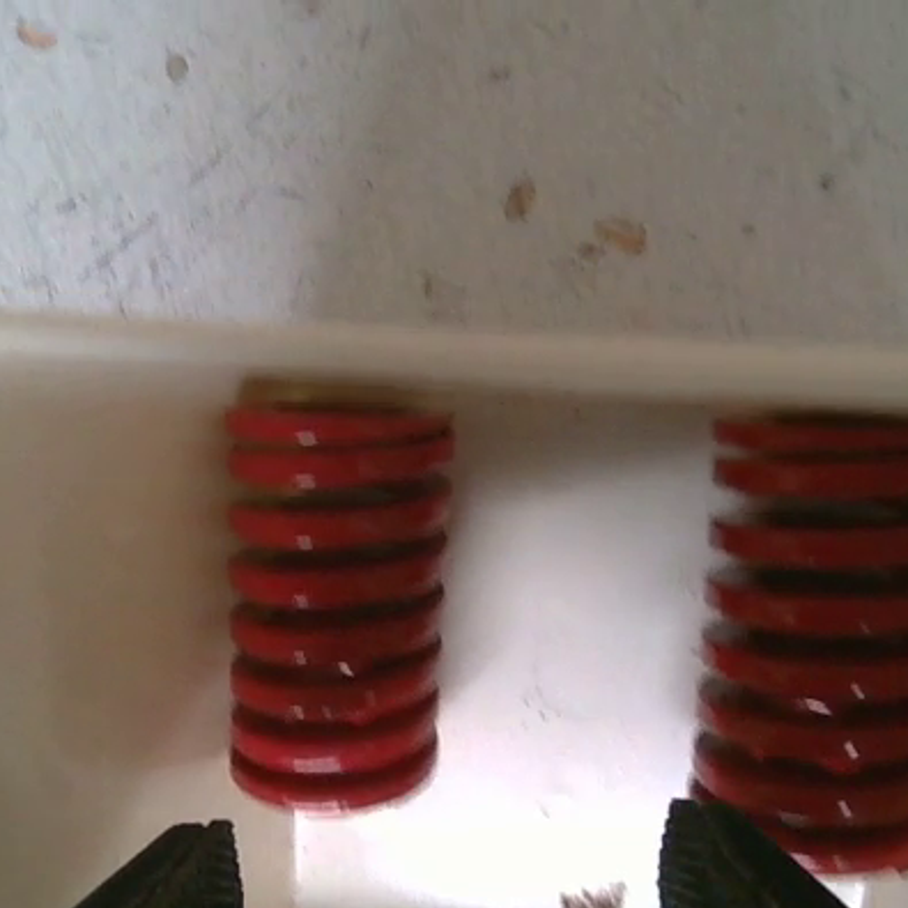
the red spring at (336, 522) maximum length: 51 millimeters
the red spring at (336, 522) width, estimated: 26 millimeters
